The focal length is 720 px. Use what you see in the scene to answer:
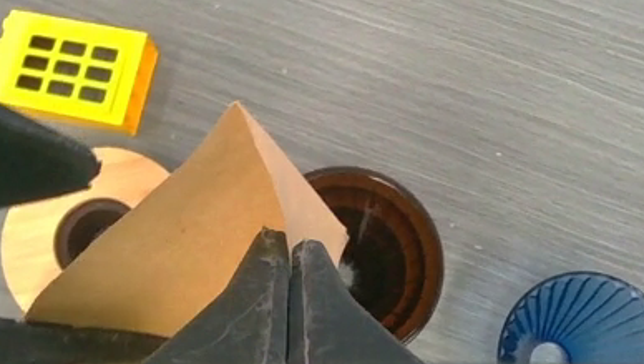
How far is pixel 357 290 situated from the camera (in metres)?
0.459

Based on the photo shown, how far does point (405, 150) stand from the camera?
483mm

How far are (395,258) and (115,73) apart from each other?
0.704ft

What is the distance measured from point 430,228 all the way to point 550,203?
4.89 inches

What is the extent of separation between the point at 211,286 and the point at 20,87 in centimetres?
35.6

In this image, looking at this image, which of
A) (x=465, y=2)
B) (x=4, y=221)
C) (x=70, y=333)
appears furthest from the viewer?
(x=465, y=2)

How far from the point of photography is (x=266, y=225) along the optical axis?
15.6 cm

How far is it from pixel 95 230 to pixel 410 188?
0.207 meters

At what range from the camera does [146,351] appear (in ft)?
0.537

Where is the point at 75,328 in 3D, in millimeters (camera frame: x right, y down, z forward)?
(-54, 32, 157)

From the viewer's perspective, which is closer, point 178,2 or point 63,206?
point 63,206

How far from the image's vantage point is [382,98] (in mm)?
491

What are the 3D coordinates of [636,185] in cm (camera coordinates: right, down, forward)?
(20.7, 0.2, 47.6)

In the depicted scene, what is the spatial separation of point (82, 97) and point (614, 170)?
0.352 metres

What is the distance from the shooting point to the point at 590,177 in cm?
47.7

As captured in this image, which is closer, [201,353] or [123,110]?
[201,353]

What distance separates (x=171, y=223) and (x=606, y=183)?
38.4cm

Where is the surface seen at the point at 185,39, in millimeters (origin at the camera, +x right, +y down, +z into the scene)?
(-97, -101, 503)

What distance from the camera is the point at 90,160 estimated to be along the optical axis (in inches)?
8.01

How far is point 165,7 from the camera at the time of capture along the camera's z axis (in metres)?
0.508

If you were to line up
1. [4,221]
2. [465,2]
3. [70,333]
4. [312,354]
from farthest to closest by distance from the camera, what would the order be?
[465,2] > [4,221] > [70,333] > [312,354]

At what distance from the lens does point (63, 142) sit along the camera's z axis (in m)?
0.195
